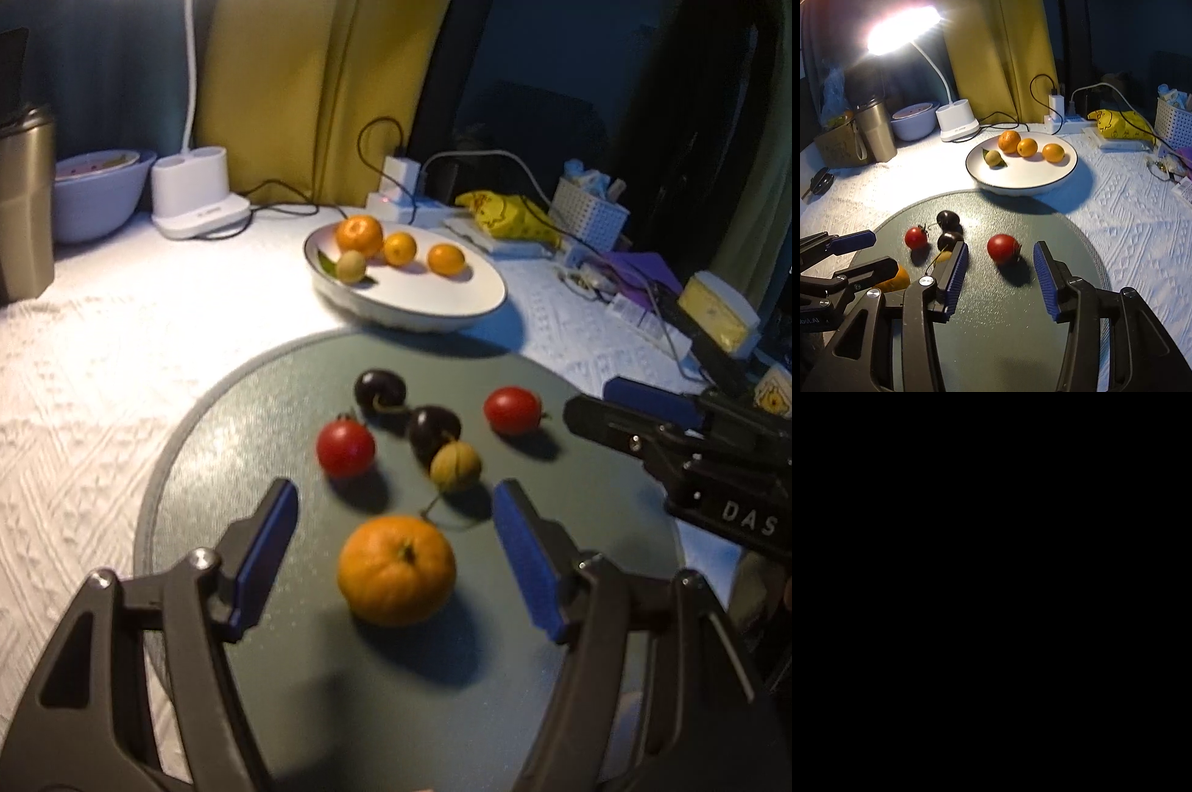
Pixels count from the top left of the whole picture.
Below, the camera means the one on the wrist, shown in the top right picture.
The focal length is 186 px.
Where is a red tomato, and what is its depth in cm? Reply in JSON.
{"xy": [1003, 249], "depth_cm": 16.5}
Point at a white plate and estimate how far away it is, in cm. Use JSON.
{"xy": [1033, 178], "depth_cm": 27.4}
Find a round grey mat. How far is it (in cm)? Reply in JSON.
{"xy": [1003, 332], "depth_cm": 12.7}
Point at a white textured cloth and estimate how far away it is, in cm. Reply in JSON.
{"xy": [1139, 211], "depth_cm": 20.2}
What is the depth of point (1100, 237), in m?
0.188
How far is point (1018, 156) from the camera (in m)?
0.323
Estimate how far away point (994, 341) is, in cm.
12.1
